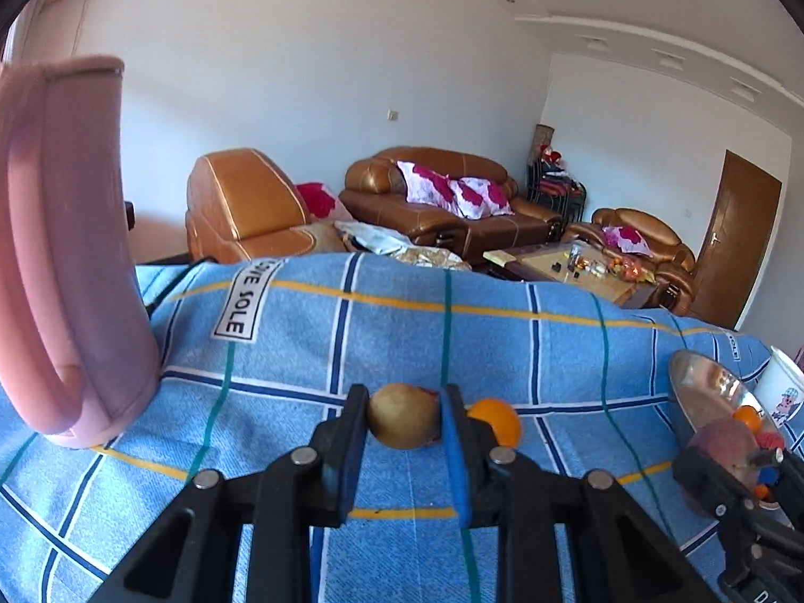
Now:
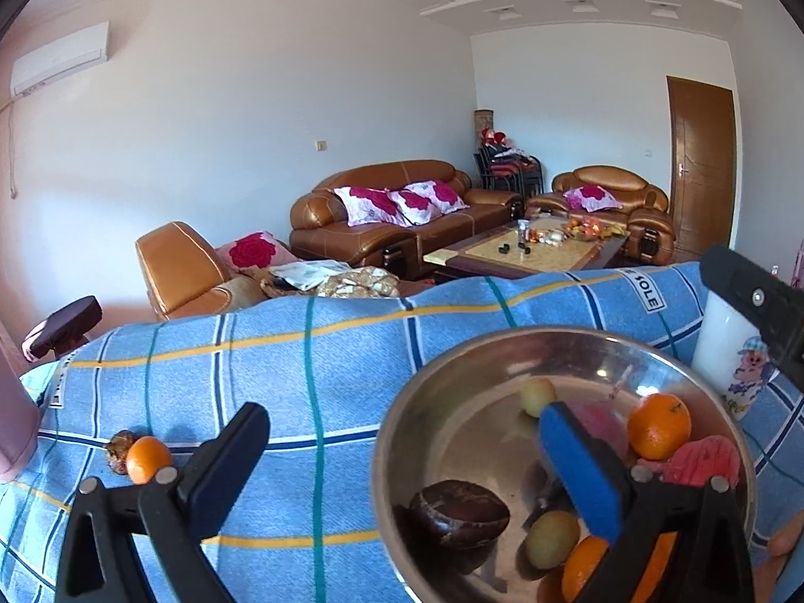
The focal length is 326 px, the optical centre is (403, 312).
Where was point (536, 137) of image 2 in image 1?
[589, 167]
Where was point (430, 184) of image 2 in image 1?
[485, 183]
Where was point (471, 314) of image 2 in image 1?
[672, 335]
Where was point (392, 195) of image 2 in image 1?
[451, 183]
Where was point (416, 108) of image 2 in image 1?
[487, 106]
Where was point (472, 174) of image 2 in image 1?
[521, 184]
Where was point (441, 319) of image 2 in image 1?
[664, 334]
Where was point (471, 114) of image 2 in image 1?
[533, 126]
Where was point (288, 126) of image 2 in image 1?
[367, 88]
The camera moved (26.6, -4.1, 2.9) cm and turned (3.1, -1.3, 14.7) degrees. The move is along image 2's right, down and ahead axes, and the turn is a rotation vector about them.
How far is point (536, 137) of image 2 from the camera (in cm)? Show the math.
Same point in image 1: (589, 167)
Lens distortion: too large to triangulate
Estimated depth: about 345.4 cm
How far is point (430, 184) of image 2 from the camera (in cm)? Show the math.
Same point in image 1: (485, 183)
Lens distortion: too large to triangulate
Estimated depth: about 278.9 cm
